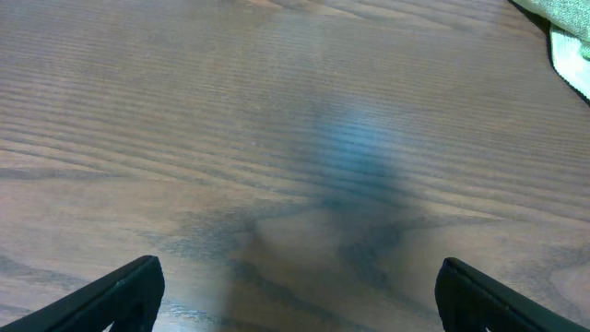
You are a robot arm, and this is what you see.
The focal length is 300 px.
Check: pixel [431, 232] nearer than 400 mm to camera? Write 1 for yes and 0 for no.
1
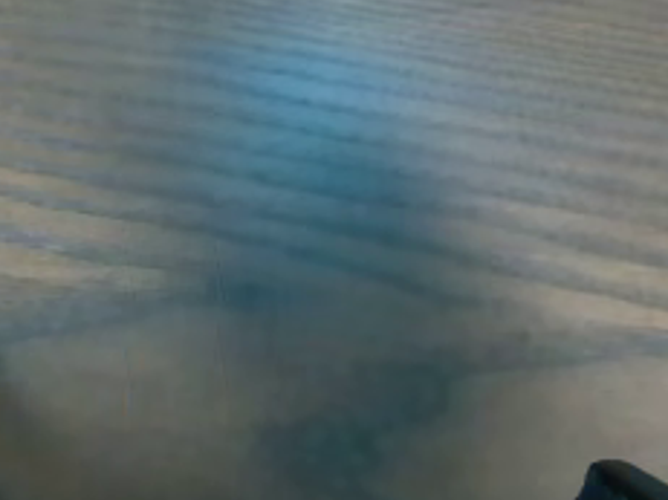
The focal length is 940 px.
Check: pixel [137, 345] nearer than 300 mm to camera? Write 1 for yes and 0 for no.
1
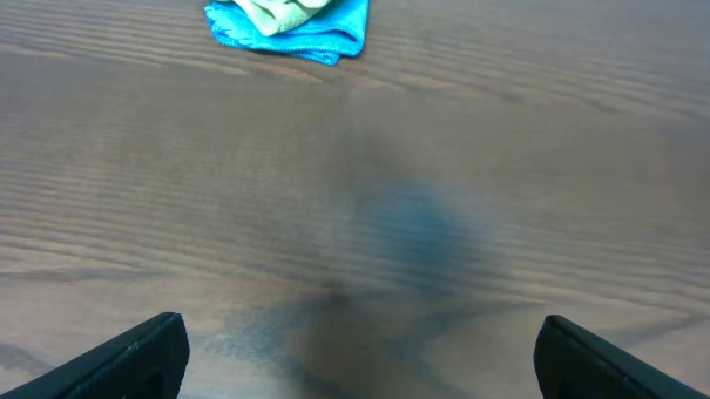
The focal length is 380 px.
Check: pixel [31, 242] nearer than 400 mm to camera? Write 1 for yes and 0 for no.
1
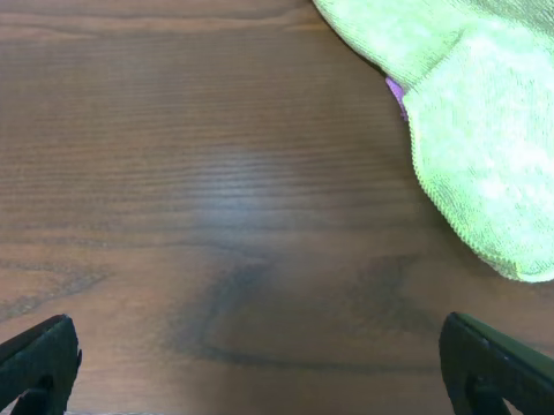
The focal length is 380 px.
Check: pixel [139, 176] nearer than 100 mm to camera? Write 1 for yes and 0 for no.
0
